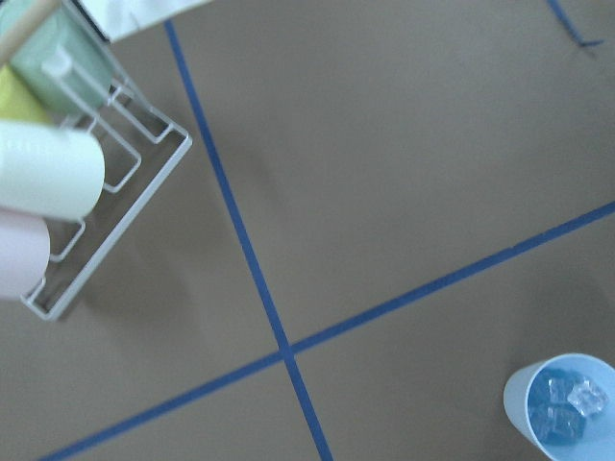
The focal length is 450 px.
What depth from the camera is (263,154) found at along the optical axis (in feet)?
1.765

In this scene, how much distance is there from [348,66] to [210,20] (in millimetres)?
203

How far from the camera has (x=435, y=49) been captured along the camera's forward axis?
1.860 feet

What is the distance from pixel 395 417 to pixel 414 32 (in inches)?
18.37

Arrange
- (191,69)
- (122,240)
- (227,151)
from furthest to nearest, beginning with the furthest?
(191,69) > (227,151) > (122,240)

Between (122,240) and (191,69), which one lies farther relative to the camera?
(191,69)

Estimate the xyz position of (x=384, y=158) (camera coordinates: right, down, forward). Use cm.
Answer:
(8.9, -8.6, 51.8)

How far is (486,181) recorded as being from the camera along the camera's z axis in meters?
0.492

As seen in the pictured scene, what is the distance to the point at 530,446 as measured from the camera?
1.291 ft

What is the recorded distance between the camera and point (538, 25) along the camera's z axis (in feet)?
1.844

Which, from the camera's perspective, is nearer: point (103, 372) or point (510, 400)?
point (510, 400)

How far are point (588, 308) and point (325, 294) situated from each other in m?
0.255

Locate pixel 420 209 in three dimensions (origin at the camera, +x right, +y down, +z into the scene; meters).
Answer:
(0.123, -0.026, 0.489)

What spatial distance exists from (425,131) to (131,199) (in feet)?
1.168

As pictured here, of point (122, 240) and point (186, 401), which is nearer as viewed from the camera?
point (186, 401)

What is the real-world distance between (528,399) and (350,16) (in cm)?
50.0

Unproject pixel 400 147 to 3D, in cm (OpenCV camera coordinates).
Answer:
(10.7, -10.0, 52.1)

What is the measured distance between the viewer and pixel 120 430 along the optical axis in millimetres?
440

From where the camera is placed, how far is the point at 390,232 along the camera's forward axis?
483 millimetres

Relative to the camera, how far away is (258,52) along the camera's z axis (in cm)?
58.8

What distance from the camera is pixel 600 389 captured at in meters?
0.397

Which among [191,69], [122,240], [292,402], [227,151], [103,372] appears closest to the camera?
[292,402]
